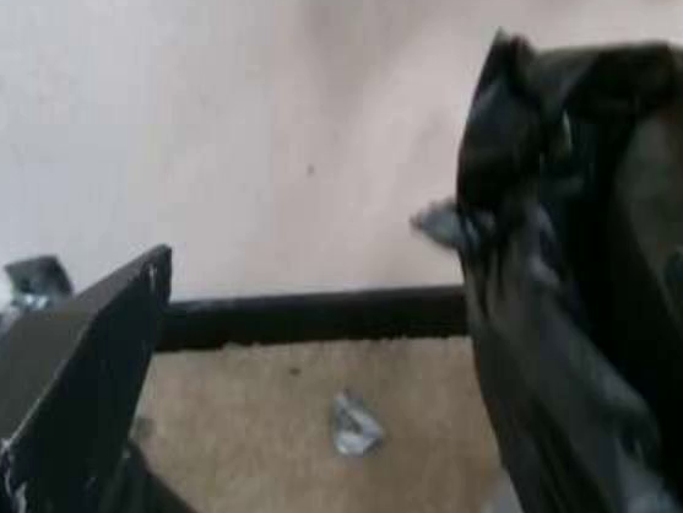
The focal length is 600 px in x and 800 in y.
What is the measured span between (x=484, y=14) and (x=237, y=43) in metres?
0.20

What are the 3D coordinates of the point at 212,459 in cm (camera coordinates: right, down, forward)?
(-12.1, 14.4, 57.2)

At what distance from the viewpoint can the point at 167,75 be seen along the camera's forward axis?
0.50 m

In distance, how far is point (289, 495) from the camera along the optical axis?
0.55m

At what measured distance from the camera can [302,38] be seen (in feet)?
1.59

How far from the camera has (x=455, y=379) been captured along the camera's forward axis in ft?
1.99

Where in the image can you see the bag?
(559, 301)

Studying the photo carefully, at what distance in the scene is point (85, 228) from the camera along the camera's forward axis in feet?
1.91

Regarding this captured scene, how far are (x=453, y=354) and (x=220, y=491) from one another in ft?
0.83

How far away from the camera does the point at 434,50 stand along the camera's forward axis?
0.49m

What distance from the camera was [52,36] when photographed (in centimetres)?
48.8

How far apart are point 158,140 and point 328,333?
0.747ft

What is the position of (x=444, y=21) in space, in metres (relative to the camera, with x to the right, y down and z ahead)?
(0.083, -0.141, 0.475)

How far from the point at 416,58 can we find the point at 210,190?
0.21 metres

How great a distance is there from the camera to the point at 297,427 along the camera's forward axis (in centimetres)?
58.8
